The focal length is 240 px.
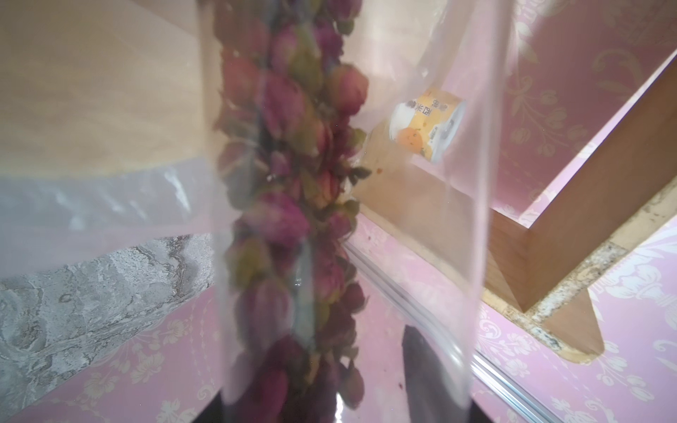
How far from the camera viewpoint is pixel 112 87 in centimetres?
6.1

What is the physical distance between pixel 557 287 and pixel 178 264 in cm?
50.9

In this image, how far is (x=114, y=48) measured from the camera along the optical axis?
6.9 centimetres

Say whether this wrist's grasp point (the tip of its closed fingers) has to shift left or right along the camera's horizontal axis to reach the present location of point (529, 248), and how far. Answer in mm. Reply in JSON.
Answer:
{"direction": "right", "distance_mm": 240}

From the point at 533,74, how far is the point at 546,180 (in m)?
0.15

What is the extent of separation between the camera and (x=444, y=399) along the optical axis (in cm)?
6.2

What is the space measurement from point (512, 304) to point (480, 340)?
0.41 m

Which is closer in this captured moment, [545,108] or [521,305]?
[521,305]

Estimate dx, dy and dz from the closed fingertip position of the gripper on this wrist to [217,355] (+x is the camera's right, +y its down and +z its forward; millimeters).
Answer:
(-249, 231, 388)

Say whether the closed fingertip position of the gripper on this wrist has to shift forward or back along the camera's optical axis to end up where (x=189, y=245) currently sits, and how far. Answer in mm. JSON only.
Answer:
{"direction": "forward", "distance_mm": 318}

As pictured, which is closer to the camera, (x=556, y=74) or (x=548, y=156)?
(x=556, y=74)

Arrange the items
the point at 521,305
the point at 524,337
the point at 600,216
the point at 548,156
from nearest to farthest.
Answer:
the point at 600,216
the point at 521,305
the point at 548,156
the point at 524,337

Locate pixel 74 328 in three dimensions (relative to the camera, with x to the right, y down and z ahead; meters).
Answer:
(-0.368, 0.157, 0.330)

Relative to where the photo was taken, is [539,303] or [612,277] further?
[612,277]

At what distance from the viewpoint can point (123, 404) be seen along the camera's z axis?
15.90 inches

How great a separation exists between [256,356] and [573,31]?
1.639 feet

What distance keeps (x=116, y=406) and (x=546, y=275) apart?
64.7 cm

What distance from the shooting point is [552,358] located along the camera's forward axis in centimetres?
45.4

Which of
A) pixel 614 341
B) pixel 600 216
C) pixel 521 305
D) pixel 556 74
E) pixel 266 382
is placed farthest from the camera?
pixel 614 341

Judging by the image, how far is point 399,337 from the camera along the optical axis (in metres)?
0.21

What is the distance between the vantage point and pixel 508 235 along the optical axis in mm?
324

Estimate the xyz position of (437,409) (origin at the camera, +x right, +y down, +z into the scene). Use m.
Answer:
(0.027, 0.052, 0.065)

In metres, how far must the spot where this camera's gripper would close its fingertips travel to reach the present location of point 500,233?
0.32

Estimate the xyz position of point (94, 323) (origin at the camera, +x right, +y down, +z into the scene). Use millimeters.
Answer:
(-359, 158, 348)

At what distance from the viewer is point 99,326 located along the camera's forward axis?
357 millimetres

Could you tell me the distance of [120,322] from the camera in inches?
15.00

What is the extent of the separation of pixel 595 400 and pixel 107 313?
0.84 meters
